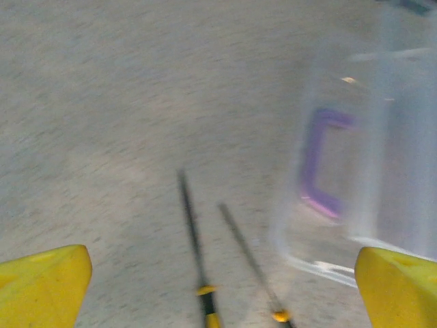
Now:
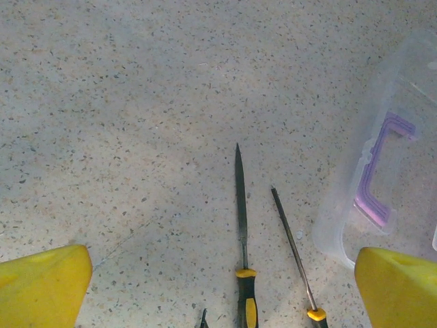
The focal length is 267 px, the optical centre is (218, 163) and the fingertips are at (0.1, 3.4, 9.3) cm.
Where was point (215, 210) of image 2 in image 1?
[168, 235]
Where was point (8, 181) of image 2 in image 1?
out of view
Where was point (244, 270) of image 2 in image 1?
[203, 287]
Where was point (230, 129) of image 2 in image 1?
[171, 156]
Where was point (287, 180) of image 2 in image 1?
[235, 193]
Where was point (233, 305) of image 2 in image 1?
[200, 323]
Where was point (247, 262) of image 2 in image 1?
[206, 279]
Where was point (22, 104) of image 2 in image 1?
out of view
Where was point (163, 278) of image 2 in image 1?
[127, 310]
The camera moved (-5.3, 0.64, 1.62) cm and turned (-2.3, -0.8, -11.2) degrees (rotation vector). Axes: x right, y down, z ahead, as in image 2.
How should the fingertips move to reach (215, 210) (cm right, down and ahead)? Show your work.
Same point in image 1: (168, 235)
Lens distortion: small
With the camera's turn undone = (168, 235) rotated by (2.3, 0.8, 11.2) degrees = (160, 213)
Disparity in x = 160 − 215 = -55 px
Pixels from centre = 160 − 218 = -58 px
Depth = (focal length × move right − pixels from centre × move ahead) / disparity = (267 × (-5.3) − (-58) × 1.62) / (-55) = (-1415.1 − (-93.96)) / (-55) = -1321.14 / (-55) = 24.0 cm
Right of the camera = (x − centre x) × depth / focal length = (215 − 218) × 24.0 / 267 = -0.3 cm
Down from the camera = (y − centre y) × depth / focal length = (210 − 163) × 24.0 / 267 = 4.2 cm
Offset = (right, down, depth) − fingertips = (-0.3, 4.2, 24.0) − (0.1, 3.4, 9.3) = (-0.4, 0.8, 14.7) cm
Is that point where the fingertips would close? no
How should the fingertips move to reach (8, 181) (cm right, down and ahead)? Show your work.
Same point in image 1: out of view, so can't triangulate
Depth ≈ 19.9 cm
Right of the camera ≈ -15.9 cm
Down from the camera ≈ 1.3 cm
Offset = (right, down, depth) − fingertips = (-15.9, 1.3, 19.9) − (0.1, 3.4, 9.3) = (-16.0, -2.1, 10.6) cm
Is that point where the fingertips would close? no
